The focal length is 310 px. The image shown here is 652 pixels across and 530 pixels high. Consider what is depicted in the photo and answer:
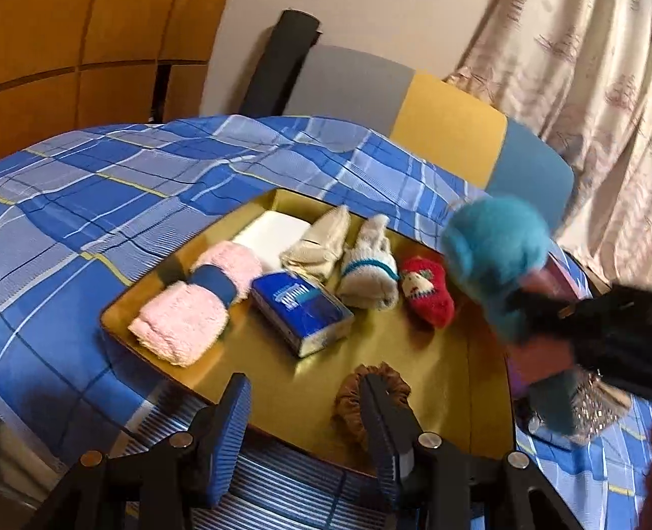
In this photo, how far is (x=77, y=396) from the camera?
138 millimetres

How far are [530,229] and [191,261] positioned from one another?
0.774 feet

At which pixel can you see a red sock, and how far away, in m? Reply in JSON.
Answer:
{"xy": [427, 291], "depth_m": 0.313}

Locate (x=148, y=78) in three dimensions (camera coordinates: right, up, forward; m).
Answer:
(-0.610, 0.691, 0.831)

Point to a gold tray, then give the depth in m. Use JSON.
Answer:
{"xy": [417, 364], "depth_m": 0.259}

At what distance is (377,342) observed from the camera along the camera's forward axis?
26.7 cm

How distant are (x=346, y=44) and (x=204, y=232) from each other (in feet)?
3.97

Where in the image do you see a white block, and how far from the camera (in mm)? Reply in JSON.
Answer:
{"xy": [271, 235], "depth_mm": 319}

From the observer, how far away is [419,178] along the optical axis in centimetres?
71.5

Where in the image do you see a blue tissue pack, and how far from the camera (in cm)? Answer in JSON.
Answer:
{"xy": [301, 311], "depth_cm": 22.8}

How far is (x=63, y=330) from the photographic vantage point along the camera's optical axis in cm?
16.8

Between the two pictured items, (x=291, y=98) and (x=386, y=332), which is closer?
(x=386, y=332)

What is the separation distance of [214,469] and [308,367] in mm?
164

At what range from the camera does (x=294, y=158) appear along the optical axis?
0.59 metres

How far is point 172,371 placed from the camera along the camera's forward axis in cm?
18.0

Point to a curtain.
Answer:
(603, 71)

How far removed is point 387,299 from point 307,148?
1.570 ft

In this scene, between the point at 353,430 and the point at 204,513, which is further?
the point at 353,430

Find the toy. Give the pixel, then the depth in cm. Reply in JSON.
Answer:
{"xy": [495, 258], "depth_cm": 14.2}

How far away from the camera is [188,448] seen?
0.213 feet

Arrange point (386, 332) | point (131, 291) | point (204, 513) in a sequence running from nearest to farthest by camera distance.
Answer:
point (204, 513) → point (131, 291) → point (386, 332)

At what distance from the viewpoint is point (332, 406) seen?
20.1cm

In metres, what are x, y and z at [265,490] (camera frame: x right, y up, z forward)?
(-0.033, -0.128, 0.141)
